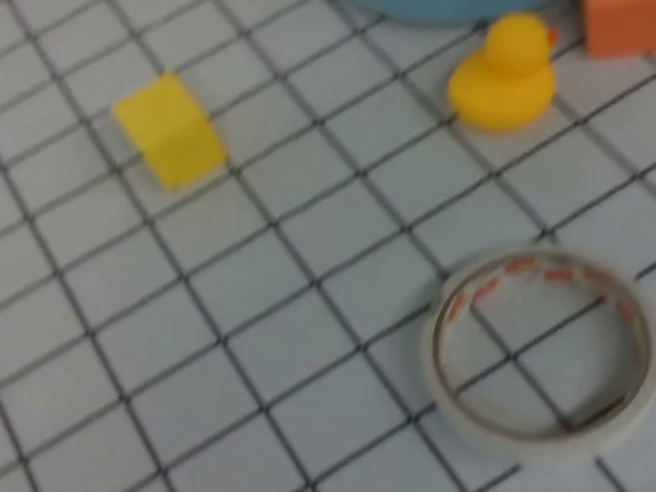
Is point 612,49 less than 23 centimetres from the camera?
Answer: nope
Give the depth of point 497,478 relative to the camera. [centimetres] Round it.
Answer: 34 centimetres
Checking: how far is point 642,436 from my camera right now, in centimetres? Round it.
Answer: 34 centimetres
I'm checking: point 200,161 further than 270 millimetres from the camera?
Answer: yep
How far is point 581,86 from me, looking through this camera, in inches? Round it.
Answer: 17 inches
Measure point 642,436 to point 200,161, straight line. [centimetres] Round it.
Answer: 24 centimetres
